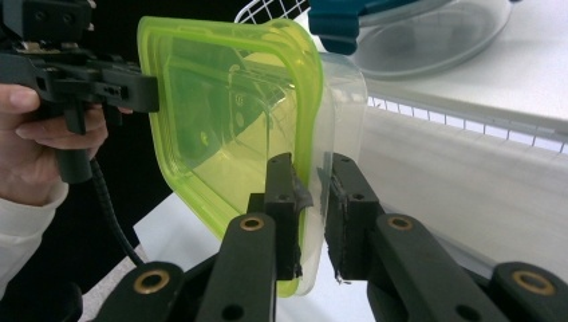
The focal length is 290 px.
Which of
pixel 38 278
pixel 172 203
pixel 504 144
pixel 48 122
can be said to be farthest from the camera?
pixel 38 278

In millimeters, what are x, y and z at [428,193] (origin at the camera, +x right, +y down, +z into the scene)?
(177, 41, 355)

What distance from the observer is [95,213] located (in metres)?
1.162

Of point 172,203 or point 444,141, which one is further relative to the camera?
point 172,203

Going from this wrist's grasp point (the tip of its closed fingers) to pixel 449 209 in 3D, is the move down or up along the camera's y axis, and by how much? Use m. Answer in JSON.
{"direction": "down", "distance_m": 0.050}

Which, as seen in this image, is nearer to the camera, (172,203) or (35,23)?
(35,23)

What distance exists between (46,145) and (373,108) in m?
0.447

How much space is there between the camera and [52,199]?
0.971 feet

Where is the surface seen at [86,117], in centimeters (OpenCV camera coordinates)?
(-16.1, -3.5, 23.6)

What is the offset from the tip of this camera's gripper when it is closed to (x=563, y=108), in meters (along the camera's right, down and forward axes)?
(0.134, -0.033, 0.035)

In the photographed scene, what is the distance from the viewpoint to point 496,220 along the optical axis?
303 mm

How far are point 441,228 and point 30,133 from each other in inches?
15.55

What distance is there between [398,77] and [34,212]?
356 millimetres

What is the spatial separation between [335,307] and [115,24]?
3.663ft

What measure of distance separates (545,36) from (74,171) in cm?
37.4

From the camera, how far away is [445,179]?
35.7cm

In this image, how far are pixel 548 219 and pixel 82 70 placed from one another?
42.2 centimetres

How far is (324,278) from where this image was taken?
13.96 inches

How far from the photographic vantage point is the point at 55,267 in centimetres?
116.8

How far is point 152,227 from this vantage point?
0.552 m

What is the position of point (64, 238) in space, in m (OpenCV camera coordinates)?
(-0.860, 0.305, 1.136)

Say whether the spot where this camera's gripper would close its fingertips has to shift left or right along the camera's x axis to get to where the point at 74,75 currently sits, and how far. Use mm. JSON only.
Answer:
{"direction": "left", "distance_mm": 148}

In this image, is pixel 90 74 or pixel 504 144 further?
pixel 504 144

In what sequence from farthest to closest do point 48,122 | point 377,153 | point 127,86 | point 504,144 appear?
1. point 377,153
2. point 504,144
3. point 48,122
4. point 127,86

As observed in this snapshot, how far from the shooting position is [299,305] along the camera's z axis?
34.5 centimetres

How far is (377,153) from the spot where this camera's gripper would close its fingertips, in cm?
34.3

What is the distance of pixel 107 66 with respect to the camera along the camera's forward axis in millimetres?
219
